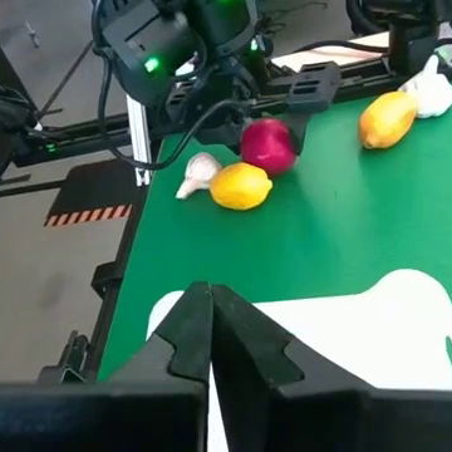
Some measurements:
From the camera's view, which of right or left makes the statement 'the garlic bulb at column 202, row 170 lies to the ___ of the yellow lemon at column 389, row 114' true?
left

Suppose I flip the picture like a mirror. Where does the garlic bulb land relative to the yellow lemon: left or right?
right

